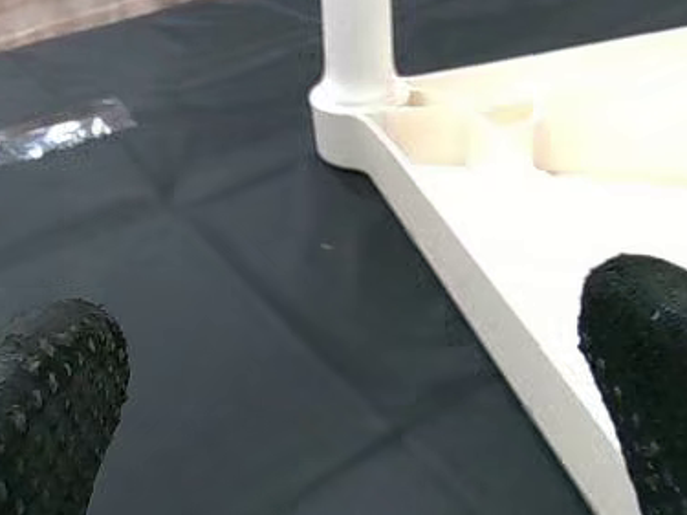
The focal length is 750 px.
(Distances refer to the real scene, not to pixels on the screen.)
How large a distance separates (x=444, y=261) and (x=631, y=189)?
0.101 metres

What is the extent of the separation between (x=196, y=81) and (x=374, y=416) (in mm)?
312

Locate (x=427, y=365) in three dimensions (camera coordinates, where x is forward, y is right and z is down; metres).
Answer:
(0.254, 0.028, 0.036)

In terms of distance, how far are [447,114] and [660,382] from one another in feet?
0.937

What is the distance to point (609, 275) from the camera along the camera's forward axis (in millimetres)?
96

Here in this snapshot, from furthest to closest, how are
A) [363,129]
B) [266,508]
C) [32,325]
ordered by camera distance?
[363,129], [266,508], [32,325]

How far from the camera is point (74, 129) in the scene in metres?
0.436

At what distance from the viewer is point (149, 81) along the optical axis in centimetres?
48.8

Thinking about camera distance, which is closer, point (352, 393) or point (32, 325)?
point (32, 325)

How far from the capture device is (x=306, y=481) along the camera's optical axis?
8.63 inches

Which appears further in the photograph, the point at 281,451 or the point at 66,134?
the point at 66,134

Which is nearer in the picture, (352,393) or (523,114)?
(352,393)

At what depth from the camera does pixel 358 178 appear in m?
0.360

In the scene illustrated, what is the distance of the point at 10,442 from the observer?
66 millimetres

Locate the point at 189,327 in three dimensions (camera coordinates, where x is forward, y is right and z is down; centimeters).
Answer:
(28.1, -5.8, 2.6)

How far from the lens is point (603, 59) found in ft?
1.256

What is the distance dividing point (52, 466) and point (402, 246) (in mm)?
245

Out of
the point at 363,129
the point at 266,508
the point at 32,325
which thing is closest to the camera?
the point at 32,325

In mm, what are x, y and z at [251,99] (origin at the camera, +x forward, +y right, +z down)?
(448, -55, -96)

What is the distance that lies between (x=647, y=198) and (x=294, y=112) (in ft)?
0.651

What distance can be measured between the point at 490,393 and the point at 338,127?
0.165 m

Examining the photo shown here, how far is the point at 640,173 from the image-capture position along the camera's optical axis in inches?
13.47

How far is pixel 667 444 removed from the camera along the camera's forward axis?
0.083 metres
